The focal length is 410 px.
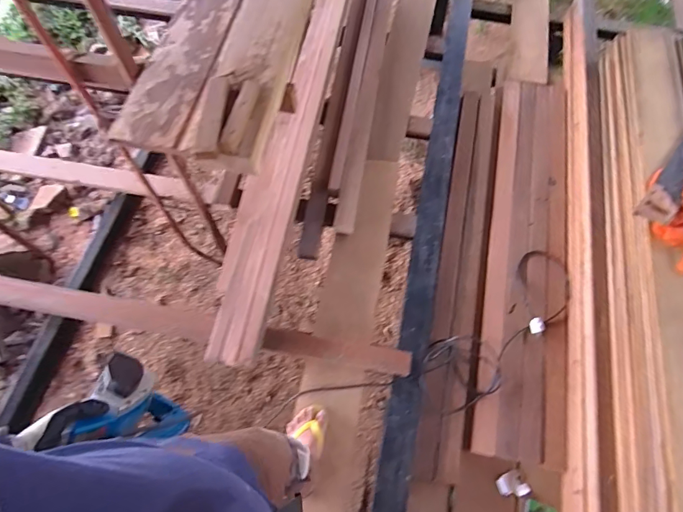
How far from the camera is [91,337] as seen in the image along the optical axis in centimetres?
238.1

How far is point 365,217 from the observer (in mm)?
1510

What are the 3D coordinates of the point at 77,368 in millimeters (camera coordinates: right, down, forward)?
(-1434, 613, 2373)

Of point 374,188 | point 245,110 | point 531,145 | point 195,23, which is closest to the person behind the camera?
point 245,110

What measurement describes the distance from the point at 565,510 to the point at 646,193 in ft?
3.341

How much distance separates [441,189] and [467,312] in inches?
19.99

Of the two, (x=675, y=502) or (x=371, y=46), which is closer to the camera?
(x=675, y=502)

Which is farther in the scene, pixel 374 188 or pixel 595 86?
pixel 595 86

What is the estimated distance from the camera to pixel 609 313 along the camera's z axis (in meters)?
1.268

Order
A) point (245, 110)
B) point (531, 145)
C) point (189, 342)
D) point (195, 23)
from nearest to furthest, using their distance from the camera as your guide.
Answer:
point (245, 110) → point (195, 23) → point (531, 145) → point (189, 342)

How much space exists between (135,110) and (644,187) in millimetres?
1513

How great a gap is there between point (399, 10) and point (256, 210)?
139.7 centimetres

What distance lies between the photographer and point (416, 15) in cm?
204.6

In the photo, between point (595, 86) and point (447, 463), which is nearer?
point (447, 463)

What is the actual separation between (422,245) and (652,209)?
73.4 cm

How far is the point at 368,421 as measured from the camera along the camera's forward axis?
2.077m

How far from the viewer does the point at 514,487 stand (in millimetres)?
1251

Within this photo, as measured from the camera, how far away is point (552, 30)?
7.384ft

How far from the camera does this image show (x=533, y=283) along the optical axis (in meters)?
1.467

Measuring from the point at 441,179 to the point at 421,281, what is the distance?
1.547 feet

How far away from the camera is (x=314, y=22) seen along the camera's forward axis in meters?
1.848

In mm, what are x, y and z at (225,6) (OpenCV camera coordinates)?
(-321, -696, 1181)

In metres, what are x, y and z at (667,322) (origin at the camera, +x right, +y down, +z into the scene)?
(0.956, 0.196, 1.142)
